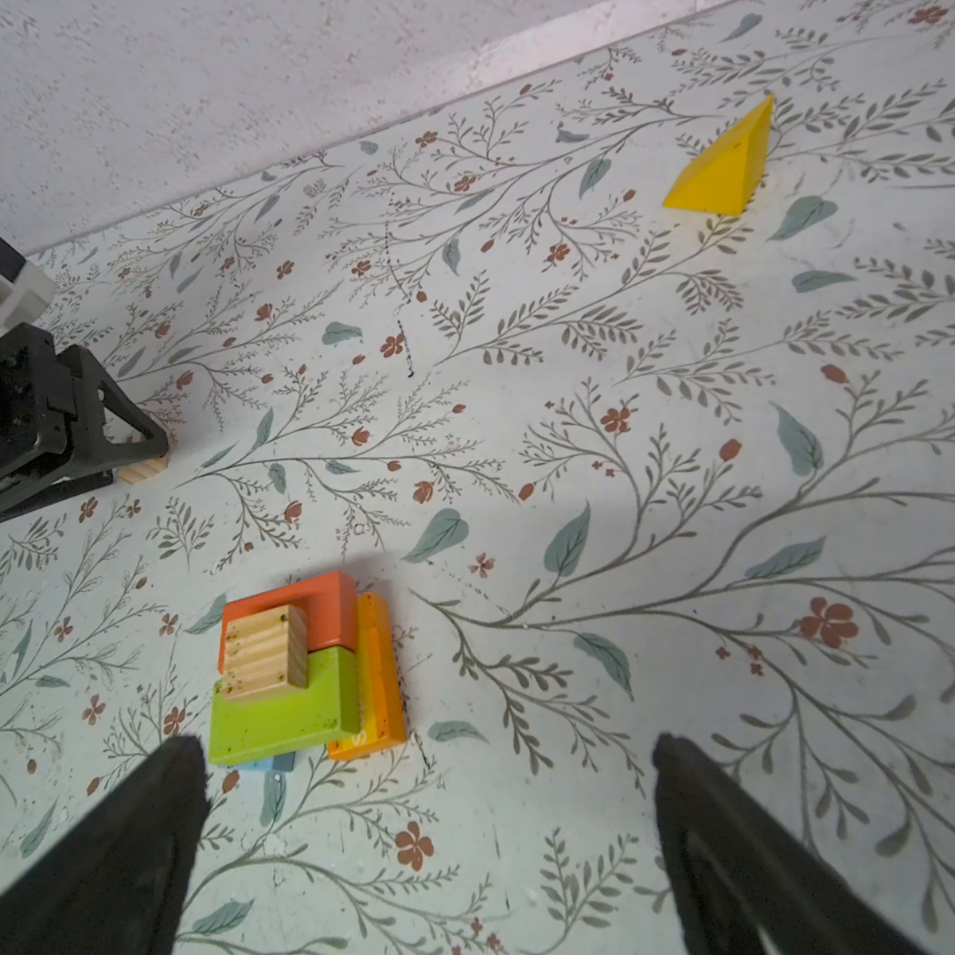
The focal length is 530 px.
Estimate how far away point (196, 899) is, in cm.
21.8
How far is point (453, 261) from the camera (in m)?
0.34
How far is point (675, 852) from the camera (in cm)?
8.7
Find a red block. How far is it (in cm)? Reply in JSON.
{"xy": [326, 594], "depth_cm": 22.6}
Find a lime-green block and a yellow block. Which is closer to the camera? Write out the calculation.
Lime-green block: at (310, 718), depth ≈ 20.3 cm
Yellow block: at (719, 181), depth ≈ 26.4 cm
Depths: 20.3 < 26.4
Answer: lime-green block
